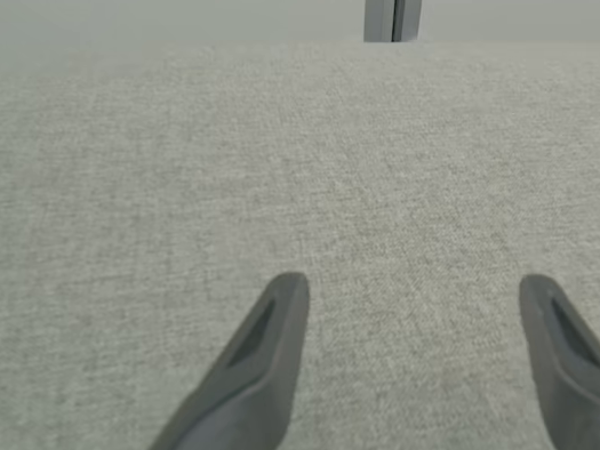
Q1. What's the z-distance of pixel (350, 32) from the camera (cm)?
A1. 58.2

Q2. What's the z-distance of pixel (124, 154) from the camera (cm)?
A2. 19.4

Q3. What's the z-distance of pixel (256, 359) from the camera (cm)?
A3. 8.4

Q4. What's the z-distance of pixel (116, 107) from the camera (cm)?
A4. 22.3

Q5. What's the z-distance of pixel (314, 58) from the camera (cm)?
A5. 26.3

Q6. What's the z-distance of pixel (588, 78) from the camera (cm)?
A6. 24.3

